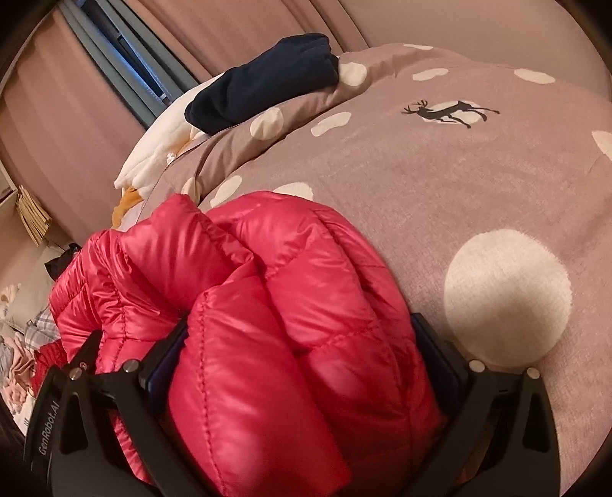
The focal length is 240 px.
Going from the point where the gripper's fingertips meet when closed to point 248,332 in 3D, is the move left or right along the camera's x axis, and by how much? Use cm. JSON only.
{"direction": "left", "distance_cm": 2.0}

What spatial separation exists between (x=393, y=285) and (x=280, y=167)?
9.15 inches

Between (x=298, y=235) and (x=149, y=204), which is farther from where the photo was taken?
(x=149, y=204)

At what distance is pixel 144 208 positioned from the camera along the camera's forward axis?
1.213 ft

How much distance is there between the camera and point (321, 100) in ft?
1.12

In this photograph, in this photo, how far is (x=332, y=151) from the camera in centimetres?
23.6

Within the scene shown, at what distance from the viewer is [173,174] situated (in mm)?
364

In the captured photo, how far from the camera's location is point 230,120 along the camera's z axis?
15.20 inches

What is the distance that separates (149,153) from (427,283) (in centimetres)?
66.8

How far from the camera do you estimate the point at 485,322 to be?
7.3cm

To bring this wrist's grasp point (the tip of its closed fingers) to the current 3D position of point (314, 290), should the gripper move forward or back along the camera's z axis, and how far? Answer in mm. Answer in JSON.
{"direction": "back", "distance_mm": 41}

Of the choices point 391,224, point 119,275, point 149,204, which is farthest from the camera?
point 149,204

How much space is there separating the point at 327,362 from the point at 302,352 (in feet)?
0.04

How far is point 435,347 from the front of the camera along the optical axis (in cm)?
7.4

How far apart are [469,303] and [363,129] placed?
8.73 inches

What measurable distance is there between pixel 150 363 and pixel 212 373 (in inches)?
1.10

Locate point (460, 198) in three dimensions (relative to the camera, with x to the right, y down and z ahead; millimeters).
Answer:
(92, -32, 115)

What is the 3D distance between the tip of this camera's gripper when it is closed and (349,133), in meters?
0.21

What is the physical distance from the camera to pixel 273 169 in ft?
0.95

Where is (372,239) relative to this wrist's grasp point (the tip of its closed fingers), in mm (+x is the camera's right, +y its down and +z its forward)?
(38, -43, 6)

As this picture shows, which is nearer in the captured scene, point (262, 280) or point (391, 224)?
point (262, 280)

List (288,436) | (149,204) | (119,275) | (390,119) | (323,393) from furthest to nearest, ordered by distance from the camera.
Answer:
(149,204) > (390,119) > (119,275) > (323,393) > (288,436)

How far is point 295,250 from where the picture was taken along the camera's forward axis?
0.343ft

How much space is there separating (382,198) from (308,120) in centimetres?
28.6

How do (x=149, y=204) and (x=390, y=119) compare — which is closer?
(x=390, y=119)

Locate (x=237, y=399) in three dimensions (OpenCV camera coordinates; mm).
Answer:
(-18, 40, 52)

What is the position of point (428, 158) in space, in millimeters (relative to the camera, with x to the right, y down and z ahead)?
(93, -70, 149)
